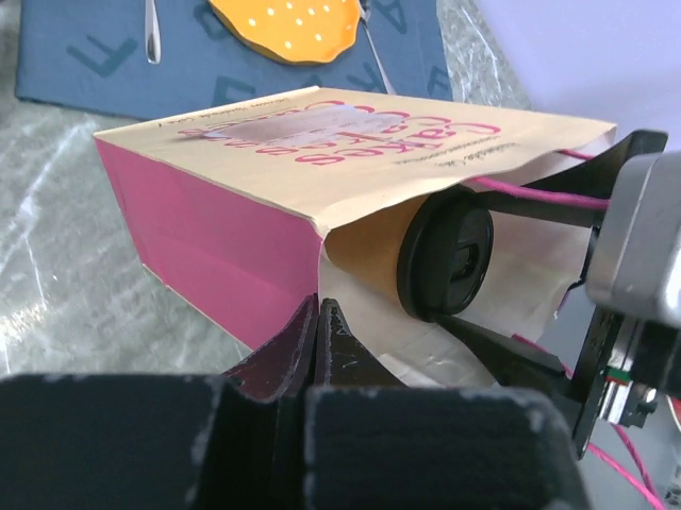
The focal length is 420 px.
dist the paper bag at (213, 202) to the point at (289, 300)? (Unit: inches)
2.2 inches.
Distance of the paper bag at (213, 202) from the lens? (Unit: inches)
6.9 inches.
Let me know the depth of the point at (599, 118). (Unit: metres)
0.687 metres.
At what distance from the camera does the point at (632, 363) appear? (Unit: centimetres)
14.5 centimetres.
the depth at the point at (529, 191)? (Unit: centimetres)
19.9 centimetres.
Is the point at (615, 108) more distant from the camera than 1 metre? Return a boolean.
False
